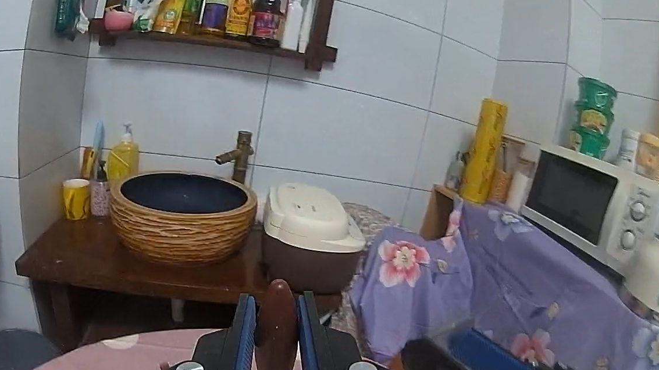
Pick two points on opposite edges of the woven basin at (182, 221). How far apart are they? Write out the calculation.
Real span ≈ 34.5 cm
Opposite edges: (110, 211), (252, 227)
Apparent span = √((252 - 110)² + (227 - 211)²) = 143 px
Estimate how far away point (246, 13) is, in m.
0.92
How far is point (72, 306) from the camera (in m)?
0.78
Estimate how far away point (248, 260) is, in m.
0.91
